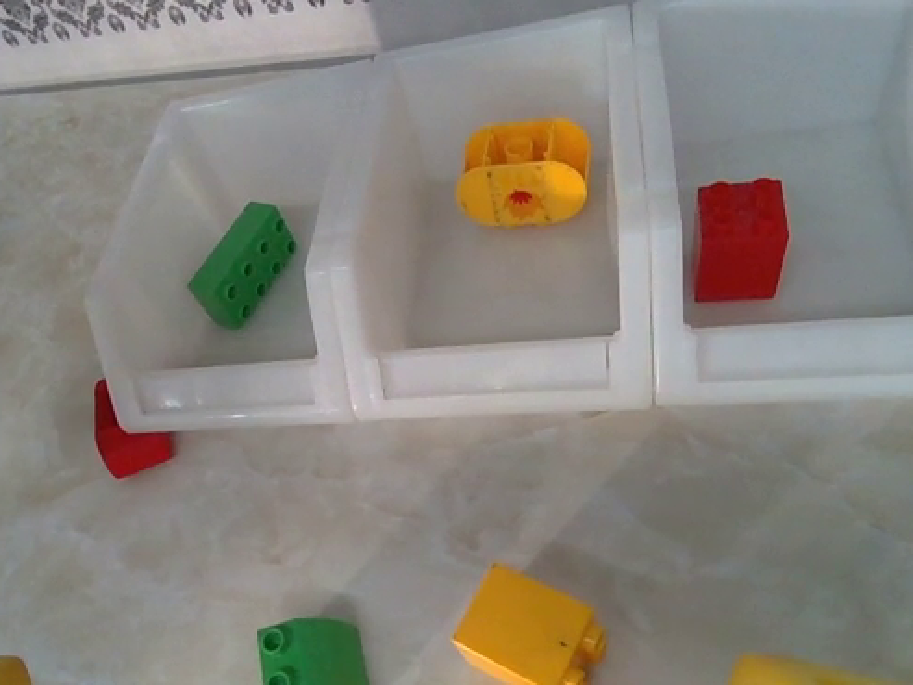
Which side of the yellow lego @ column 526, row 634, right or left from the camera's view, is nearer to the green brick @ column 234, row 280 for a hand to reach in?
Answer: left
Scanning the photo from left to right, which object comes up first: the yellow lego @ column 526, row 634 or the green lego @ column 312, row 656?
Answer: the green lego
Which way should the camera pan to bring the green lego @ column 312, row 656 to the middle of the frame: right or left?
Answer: left
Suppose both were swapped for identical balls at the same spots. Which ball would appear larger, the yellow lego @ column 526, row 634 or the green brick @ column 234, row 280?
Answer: the yellow lego
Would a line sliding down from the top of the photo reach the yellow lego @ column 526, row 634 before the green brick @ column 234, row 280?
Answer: no
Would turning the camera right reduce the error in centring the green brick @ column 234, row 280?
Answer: no
